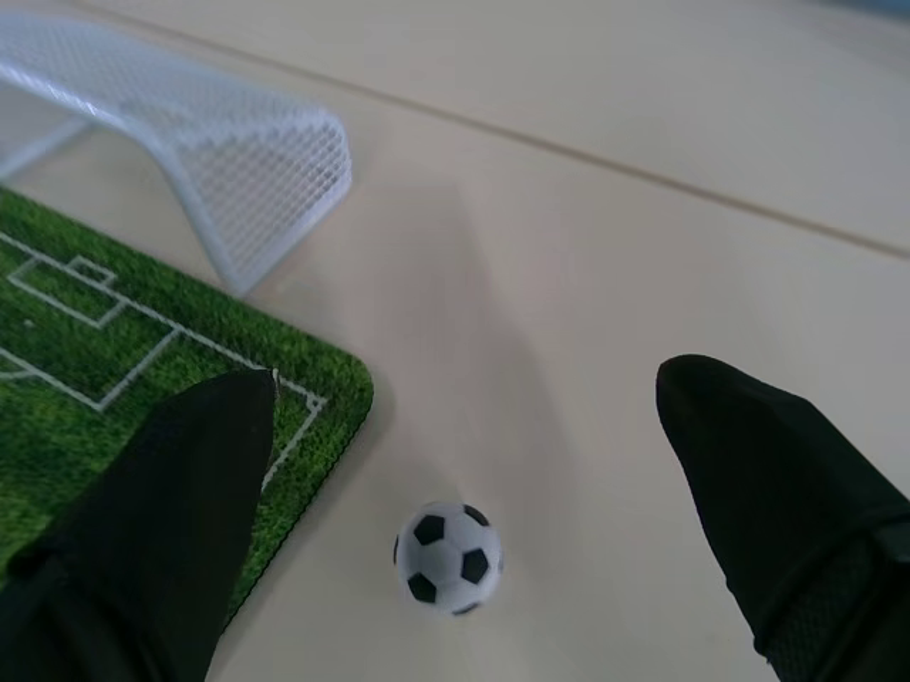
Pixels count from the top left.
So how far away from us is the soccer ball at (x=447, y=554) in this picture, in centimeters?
Somewhere near 11.7 centimeters.
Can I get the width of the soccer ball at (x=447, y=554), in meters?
About 0.023 meters, judging by the image.
